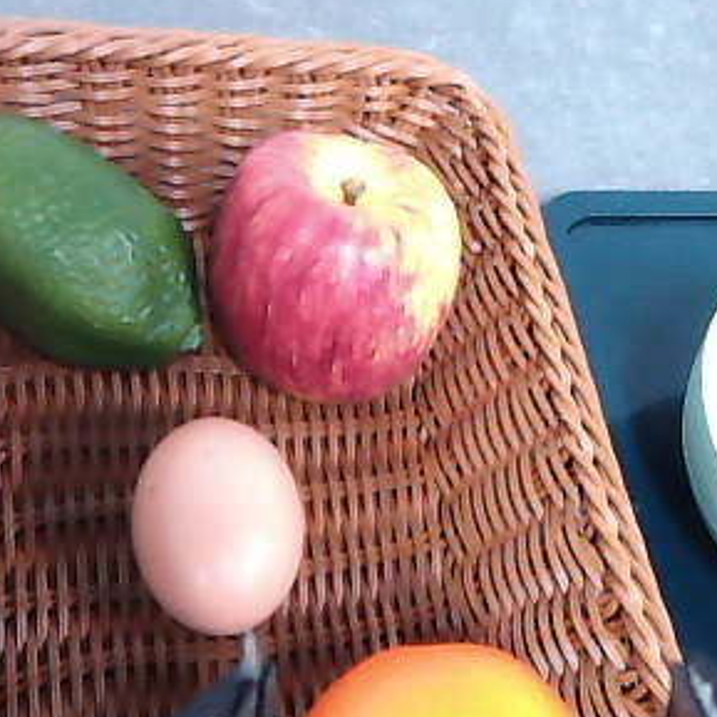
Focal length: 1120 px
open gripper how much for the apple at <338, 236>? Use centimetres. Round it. 7 cm
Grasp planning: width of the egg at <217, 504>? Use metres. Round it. 0.04 m
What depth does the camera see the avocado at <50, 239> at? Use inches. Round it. 12 in
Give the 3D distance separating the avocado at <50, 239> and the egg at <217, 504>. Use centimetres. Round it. 8 cm
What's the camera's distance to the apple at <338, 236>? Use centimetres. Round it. 30 cm
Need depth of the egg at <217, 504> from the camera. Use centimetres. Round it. 28 cm
